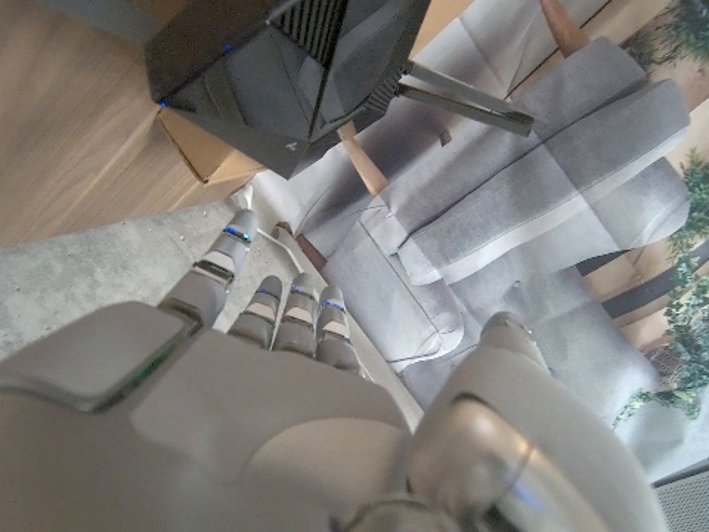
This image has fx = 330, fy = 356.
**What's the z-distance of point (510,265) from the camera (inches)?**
Point (510,265) sits 23.0 in from the camera.

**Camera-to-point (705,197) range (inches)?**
The distance from the camera to point (705,197) is 18.8 in.

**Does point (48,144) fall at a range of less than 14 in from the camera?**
Yes.

